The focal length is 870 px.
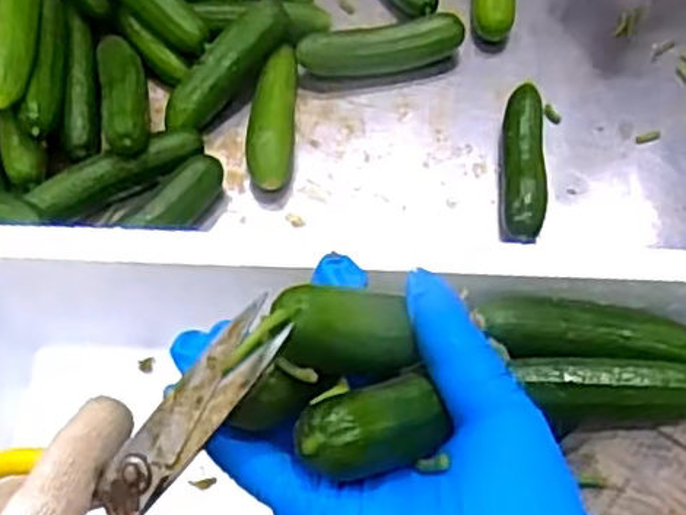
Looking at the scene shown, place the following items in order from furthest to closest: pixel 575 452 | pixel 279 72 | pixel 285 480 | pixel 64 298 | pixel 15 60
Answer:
1. pixel 279 72
2. pixel 15 60
3. pixel 64 298
4. pixel 575 452
5. pixel 285 480

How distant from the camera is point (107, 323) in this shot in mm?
519

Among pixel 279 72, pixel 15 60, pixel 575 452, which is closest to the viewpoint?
pixel 575 452

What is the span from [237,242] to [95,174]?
0.101m

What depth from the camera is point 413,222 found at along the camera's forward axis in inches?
23.11

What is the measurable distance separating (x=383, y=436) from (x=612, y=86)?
1.413 feet

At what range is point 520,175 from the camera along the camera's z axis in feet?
1.881

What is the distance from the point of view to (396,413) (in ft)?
0.978

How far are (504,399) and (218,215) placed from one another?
32.8cm

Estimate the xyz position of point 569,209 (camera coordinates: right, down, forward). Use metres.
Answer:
(0.154, -0.033, 0.591)

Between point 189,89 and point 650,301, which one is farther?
point 189,89

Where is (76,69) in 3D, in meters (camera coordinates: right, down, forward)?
(-0.183, -0.129, 0.603)

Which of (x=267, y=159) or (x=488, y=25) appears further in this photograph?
(x=488, y=25)

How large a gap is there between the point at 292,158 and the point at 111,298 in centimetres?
16.3

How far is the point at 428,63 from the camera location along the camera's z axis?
0.635m

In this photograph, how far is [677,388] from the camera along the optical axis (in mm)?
414

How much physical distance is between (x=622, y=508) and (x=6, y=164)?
1.398 ft

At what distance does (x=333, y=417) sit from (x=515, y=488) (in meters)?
0.064

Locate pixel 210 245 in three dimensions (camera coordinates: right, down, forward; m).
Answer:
(-0.084, -0.007, 0.558)

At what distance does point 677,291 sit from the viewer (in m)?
0.442

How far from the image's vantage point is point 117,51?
0.609 metres

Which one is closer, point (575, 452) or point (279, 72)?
point (575, 452)

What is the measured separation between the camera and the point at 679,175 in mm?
599
